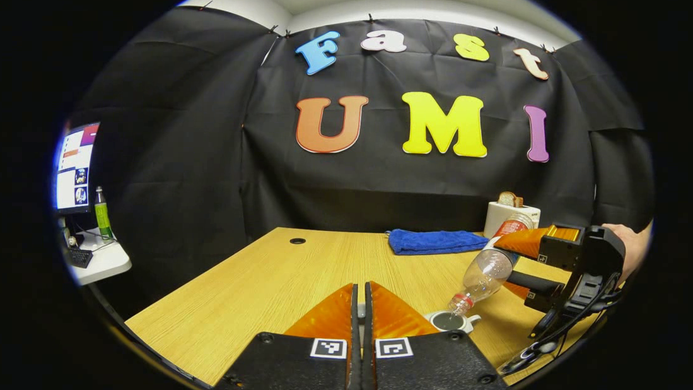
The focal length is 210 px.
### Camera-to-spot at pixel column 479, row 96 range? [millimetres] Format: JSON
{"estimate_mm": 631}

### Checking: how far is the spot at pixel column 284, row 173 from my camera right now? [millimetres] Format: JSON
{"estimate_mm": 824}

### Range to the spot at pixel column 275, row 158? [millimetres] Format: JSON
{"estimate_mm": 829}

